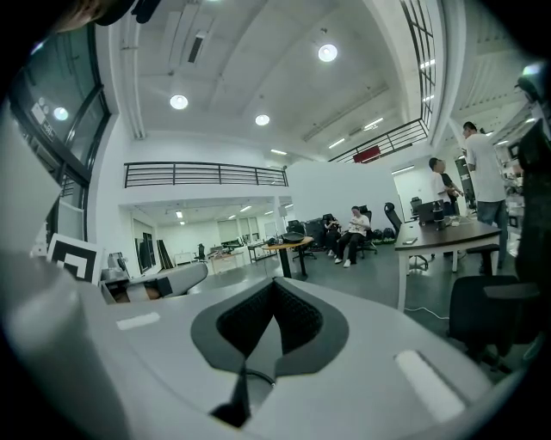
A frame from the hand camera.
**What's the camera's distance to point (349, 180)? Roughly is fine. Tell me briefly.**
Estimated at 368 centimeters.

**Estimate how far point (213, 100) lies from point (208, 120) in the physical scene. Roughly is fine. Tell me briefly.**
Approximately 88 centimeters.

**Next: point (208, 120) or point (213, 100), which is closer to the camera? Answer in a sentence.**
The nearer one is point (213, 100).

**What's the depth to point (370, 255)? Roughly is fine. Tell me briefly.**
Estimated at 246 centimeters.

